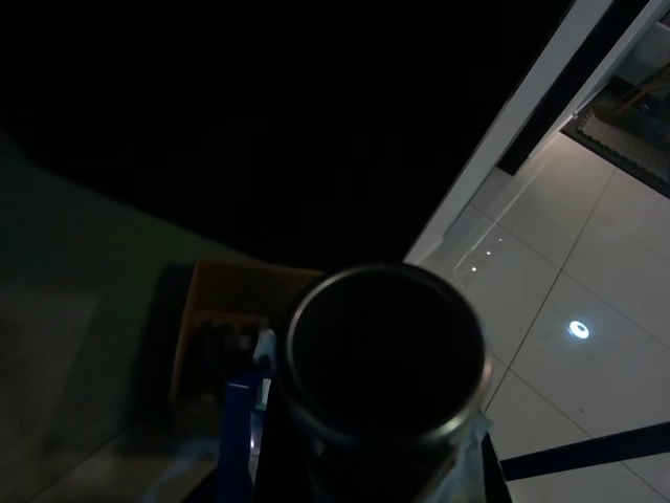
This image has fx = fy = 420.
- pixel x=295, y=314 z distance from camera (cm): 8.1
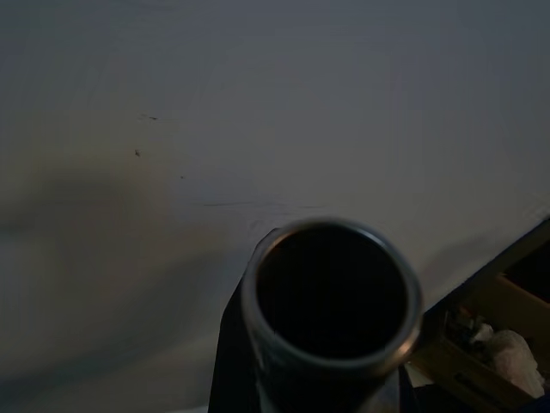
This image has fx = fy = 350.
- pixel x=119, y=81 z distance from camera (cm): 17.1
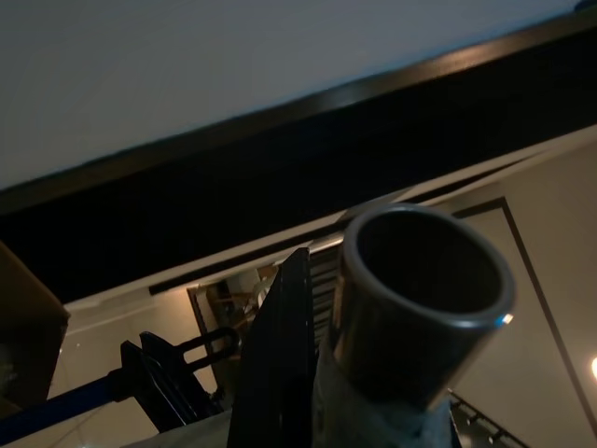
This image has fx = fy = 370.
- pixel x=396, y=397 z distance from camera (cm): 6.0
